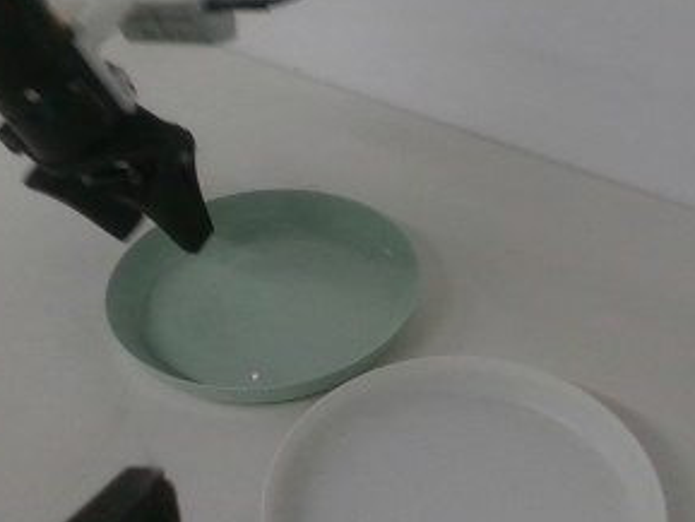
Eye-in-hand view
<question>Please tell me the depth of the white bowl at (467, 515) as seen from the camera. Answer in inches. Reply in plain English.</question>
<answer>The camera is separated from the white bowl at (467, 515) by 20.4 in.</answer>
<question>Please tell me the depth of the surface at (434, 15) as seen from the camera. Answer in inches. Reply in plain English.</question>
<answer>The camera is separated from the surface at (434, 15) by 29.9 in.</answer>
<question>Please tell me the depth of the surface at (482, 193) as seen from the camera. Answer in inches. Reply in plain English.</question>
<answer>The camera is separated from the surface at (482, 193) by 28.5 in.</answer>
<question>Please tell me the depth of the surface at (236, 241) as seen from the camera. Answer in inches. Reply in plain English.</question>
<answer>The camera is separated from the surface at (236, 241) by 27.5 in.</answer>
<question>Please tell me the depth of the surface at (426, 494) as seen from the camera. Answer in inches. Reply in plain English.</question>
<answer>The camera is separated from the surface at (426, 494) by 20.9 in.</answer>
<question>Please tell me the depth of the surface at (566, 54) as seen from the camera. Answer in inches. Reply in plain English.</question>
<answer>The camera is separated from the surface at (566, 54) by 27.9 in.</answer>
